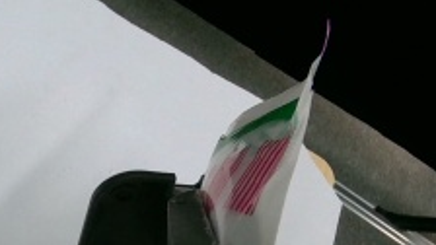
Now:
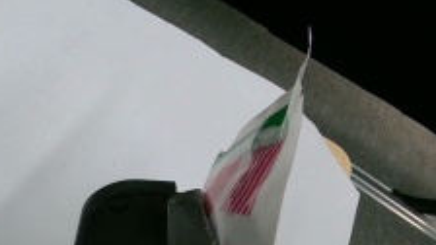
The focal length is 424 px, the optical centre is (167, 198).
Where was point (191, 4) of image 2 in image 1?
[181, 26]
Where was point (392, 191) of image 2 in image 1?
[375, 208]
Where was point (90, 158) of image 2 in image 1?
[87, 164]
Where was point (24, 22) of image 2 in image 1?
[25, 36]
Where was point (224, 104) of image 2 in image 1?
[214, 116]
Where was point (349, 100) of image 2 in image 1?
[333, 120]
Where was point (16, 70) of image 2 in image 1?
[17, 81]
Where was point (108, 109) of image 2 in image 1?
[104, 119]
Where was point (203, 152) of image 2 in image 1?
[194, 160]
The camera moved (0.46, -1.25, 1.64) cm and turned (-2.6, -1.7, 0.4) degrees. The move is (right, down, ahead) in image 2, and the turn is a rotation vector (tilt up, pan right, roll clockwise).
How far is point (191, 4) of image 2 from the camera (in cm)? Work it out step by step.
Match in image 1: (181, 26)
Lens distortion: small
Without the rotation = (181, 26) rotated by (2.6, 1.7, -0.4) degrees = (193, 3)
Parallax in x = 193 - 191 = 2 px, too small to triangulate
Estimated depth: about 136.3 cm
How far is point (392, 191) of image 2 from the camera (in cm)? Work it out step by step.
Match in image 1: (375, 208)
Lens distortion: small
Without the rotation = (375, 208) rotated by (2.6, 1.7, -0.4) degrees = (391, 187)
Parallax in y = 187 - 191 = -4 px, too small to triangulate
Estimated depth: about 132.8 cm
